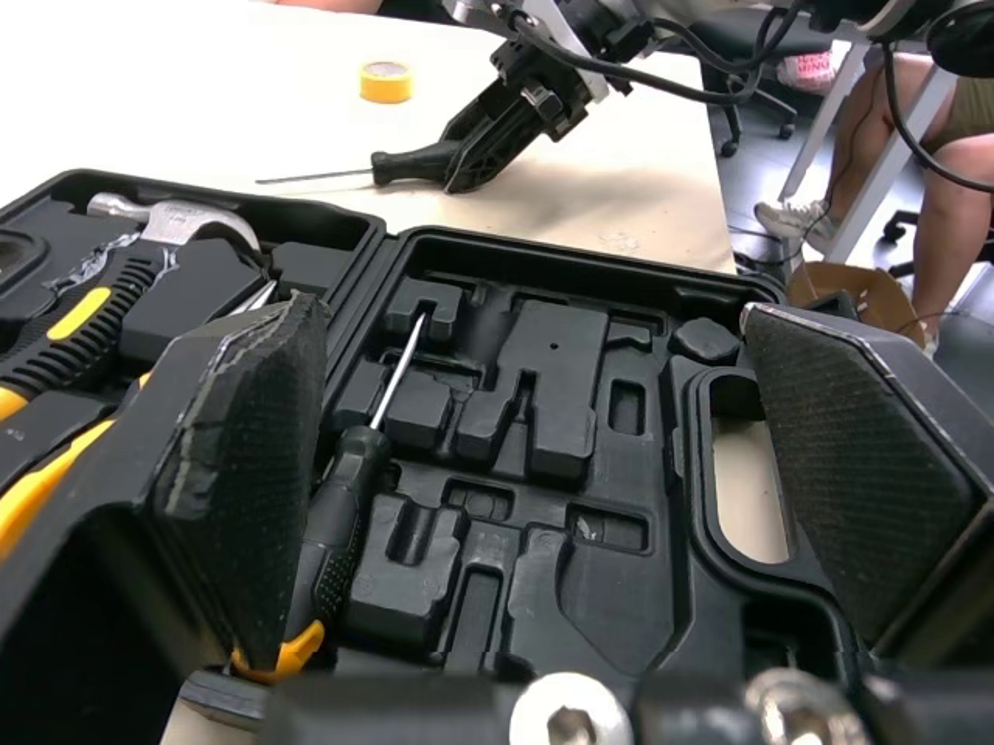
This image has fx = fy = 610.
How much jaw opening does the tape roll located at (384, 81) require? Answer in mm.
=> I'd say 41 mm.
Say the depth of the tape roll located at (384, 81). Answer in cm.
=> It's about 48.3 cm away.
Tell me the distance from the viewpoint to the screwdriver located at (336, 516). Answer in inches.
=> The camera is 7.5 in from the screwdriver located at (336, 516).
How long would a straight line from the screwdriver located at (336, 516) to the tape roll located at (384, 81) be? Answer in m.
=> I'd say 0.405 m.
